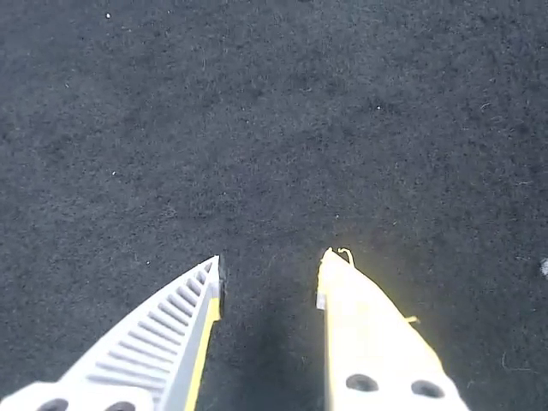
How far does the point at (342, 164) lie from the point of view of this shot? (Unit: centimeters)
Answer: 18.0 cm
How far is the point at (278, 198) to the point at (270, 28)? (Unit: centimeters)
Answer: 8.0 cm
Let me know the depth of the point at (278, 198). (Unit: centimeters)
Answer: 17.6 cm
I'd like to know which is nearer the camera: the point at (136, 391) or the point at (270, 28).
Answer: the point at (136, 391)
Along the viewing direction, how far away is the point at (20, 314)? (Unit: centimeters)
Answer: 16.6 cm
